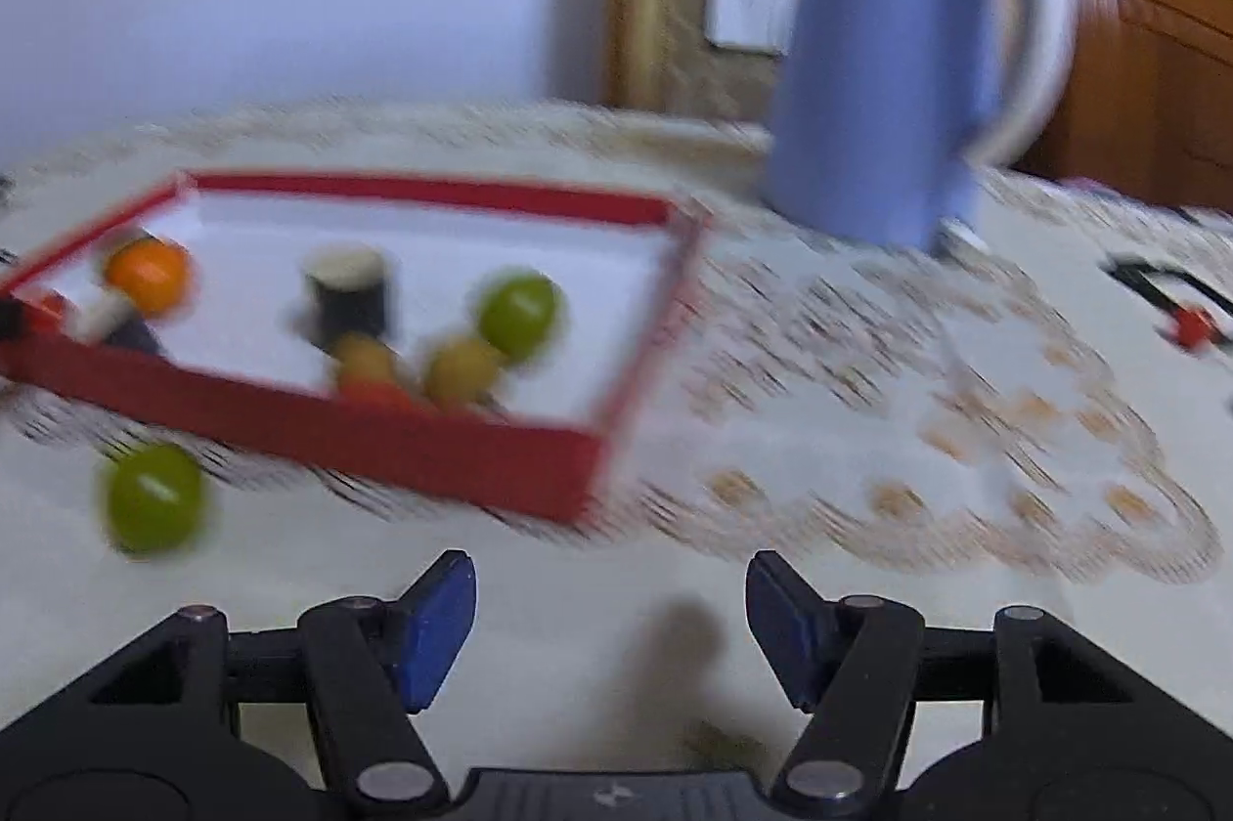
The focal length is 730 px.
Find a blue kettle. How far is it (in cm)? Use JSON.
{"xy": [904, 54], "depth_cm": 35.4}
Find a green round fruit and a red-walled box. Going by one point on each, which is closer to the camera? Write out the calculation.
Green round fruit: at (518, 315), depth: about 25.6 cm
Red-walled box: at (386, 440), depth: about 20.2 cm
Comparison: 20.2 < 25.6
Closer: red-walled box
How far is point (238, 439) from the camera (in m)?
0.22
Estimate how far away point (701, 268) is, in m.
0.36
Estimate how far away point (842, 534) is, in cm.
20.6
